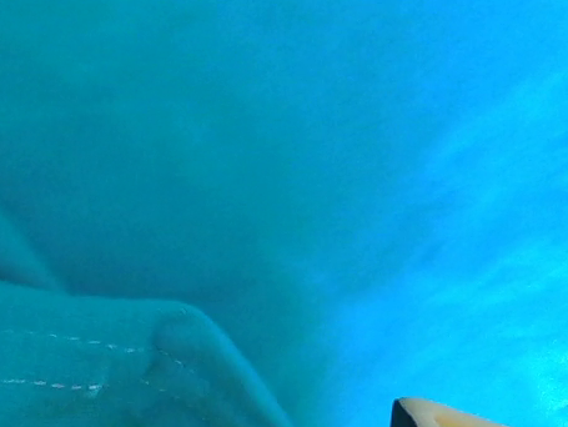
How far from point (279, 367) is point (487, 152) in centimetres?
6.9

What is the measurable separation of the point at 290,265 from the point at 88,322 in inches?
1.65

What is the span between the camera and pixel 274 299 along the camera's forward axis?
0.344 ft

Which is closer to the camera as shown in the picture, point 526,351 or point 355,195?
point 355,195

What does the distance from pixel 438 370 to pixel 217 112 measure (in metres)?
0.093

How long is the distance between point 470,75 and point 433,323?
2.39 inches

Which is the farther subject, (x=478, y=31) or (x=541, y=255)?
(x=541, y=255)

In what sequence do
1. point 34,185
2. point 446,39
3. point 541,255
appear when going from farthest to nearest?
point 541,255
point 446,39
point 34,185

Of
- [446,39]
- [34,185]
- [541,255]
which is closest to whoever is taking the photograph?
[34,185]

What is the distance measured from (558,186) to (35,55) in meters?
0.122

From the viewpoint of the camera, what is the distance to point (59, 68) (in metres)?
0.078

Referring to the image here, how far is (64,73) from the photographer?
0.078 meters

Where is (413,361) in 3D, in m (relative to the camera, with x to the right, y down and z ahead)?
(0.034, 0.039, 0.128)

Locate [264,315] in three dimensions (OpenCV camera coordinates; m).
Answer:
(-0.004, 0.022, 0.105)

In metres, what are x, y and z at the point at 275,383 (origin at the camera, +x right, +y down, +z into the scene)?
(-0.002, 0.040, 0.112)

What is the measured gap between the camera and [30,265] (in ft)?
0.272

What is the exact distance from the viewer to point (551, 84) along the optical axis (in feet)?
0.385

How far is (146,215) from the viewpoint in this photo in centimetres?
8.9

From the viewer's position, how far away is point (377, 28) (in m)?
0.096

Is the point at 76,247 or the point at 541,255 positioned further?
the point at 541,255

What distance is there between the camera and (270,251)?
0.101 m

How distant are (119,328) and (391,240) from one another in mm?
62

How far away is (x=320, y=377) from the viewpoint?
0.117 m
